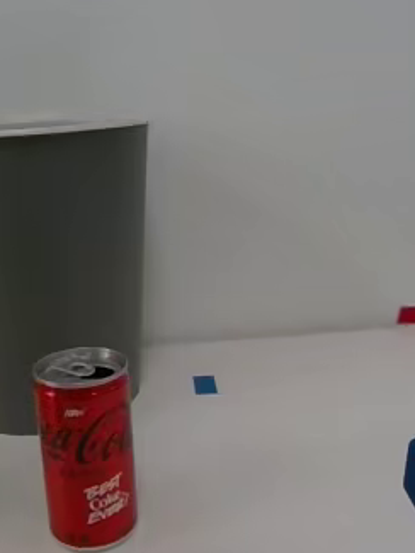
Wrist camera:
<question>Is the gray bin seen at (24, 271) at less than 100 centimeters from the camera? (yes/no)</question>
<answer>Yes.</answer>
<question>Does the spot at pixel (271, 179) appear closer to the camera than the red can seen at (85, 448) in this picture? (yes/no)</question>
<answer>No.</answer>
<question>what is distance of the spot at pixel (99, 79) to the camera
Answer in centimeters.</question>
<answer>61.0 centimeters.</answer>
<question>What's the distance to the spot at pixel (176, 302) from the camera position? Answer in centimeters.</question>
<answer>68.4 centimeters.</answer>
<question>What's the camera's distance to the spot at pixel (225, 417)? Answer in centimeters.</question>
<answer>53.1 centimeters.</answer>
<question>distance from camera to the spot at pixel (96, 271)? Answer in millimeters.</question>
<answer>491 millimeters.</answer>
